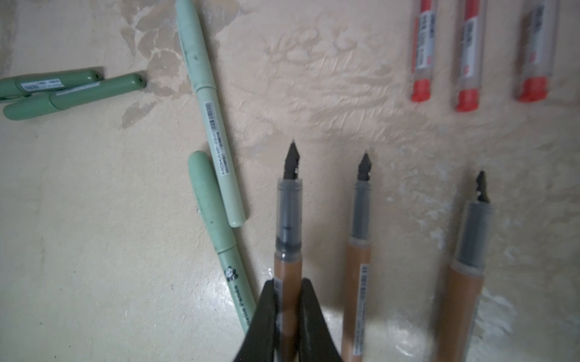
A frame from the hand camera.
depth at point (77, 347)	0.162 m
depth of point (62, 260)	0.168 m
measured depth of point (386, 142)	0.108 m
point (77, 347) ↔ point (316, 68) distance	0.265 m
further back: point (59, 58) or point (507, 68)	Point (59, 58)
